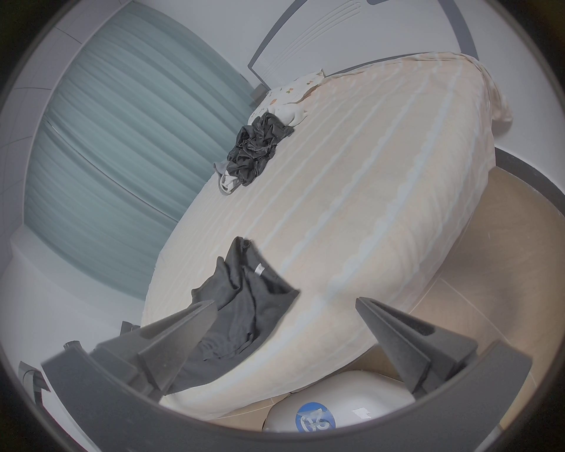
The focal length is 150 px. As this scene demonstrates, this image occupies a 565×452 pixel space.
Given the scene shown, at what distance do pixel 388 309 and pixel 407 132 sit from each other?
0.894 feet

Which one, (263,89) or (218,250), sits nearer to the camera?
(218,250)

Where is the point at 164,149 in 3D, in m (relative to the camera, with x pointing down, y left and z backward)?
(-0.783, 1.191, -1.195)

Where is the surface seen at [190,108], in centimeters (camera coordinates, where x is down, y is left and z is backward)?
(-115.9, 90.0, -112.3)

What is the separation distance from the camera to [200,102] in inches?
44.74

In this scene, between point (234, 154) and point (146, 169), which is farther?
point (146, 169)

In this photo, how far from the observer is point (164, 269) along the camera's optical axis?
82.3cm

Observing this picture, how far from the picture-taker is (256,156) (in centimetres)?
47.9

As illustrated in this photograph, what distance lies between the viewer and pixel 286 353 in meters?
0.158

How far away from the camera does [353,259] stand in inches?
6.40

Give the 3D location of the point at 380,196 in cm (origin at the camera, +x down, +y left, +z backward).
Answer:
(-3.8, -12.6, -17.3)

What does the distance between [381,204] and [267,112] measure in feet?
1.706

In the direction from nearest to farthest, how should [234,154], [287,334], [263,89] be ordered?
[287,334] < [234,154] < [263,89]

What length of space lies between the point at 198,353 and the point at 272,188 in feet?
1.300

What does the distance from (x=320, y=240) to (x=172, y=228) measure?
196.5 centimetres

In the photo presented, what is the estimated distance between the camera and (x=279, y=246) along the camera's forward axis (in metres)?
0.251

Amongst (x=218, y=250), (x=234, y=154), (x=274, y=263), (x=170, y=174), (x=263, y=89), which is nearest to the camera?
(x=274, y=263)

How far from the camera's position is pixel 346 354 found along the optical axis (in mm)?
159

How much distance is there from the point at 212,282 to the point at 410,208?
372 millimetres

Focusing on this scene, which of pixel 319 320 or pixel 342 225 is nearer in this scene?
pixel 319 320

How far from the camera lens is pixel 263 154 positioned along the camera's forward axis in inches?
18.96

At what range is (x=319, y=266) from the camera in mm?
186

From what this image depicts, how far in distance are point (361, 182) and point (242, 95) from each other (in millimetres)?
1769
